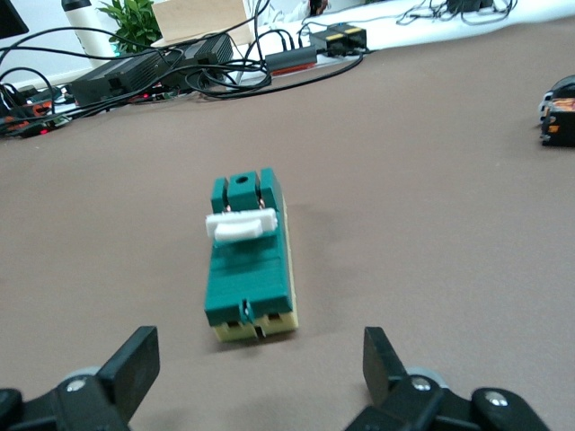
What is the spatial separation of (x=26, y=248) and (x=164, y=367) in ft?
0.720

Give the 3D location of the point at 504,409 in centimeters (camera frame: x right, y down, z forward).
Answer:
(5.8, 5.1, 9.3)

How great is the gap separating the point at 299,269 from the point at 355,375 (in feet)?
0.255

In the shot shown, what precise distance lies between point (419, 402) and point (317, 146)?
0.953 feet

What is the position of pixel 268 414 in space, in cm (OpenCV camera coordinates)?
(-1.0, 8.7, 15.4)

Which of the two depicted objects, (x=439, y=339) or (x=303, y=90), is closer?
(x=439, y=339)

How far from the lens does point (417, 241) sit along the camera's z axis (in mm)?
222

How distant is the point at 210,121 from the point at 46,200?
222 millimetres

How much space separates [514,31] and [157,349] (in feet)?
2.208

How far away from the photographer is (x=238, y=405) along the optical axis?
16.0 centimetres

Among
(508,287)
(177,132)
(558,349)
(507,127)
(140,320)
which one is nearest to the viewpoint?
(558,349)

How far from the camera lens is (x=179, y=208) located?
1.029 ft

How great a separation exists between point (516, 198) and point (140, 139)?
0.449 meters

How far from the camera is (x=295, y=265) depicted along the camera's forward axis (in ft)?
0.744

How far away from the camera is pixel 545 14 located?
58.6cm

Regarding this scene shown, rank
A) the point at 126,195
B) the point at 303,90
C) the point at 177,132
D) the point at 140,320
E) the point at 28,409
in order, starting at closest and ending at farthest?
the point at 28,409 < the point at 140,320 < the point at 126,195 < the point at 177,132 < the point at 303,90

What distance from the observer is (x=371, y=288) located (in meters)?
0.199

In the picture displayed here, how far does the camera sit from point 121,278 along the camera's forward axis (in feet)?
0.819

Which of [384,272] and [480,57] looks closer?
[384,272]

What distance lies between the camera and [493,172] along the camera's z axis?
0.862 ft

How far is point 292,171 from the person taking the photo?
328 mm

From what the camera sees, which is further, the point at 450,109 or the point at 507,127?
the point at 450,109

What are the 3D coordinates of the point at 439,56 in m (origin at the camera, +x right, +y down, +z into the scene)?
(0.226, -0.247, 0.522)
